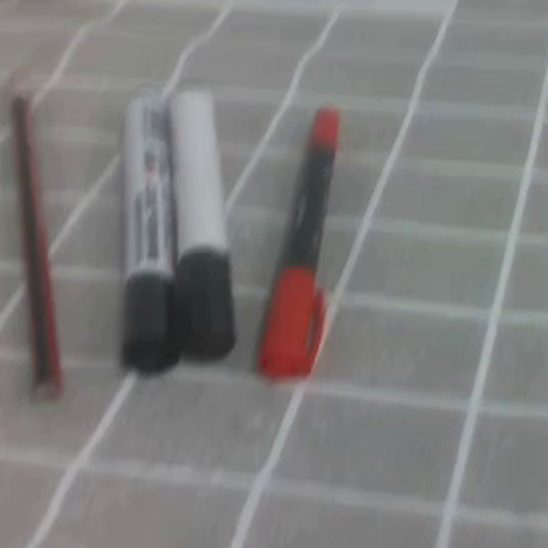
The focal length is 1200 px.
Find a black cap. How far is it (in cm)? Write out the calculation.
Location: (204, 293)
Edges: (174, 303), (232, 303)
Span in pixels = 232 - 174 = 58 px
Physical span ≈ 1.7 cm
Depth = focal length * physical span / span in pixels = 1200 * 1.7 / 58 = 35.2 cm
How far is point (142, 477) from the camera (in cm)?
30.7
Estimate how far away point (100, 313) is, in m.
0.360
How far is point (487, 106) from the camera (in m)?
0.452
